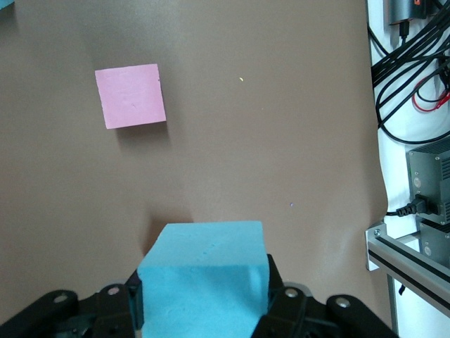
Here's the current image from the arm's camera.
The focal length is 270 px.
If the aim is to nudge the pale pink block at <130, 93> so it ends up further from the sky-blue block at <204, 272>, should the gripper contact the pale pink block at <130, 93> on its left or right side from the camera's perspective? right
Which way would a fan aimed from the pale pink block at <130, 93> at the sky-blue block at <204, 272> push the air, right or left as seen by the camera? right
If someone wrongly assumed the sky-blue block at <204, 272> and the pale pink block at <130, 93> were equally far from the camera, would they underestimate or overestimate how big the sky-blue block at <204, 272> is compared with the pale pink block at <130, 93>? overestimate
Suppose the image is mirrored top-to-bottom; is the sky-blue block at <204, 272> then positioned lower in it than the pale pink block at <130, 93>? no
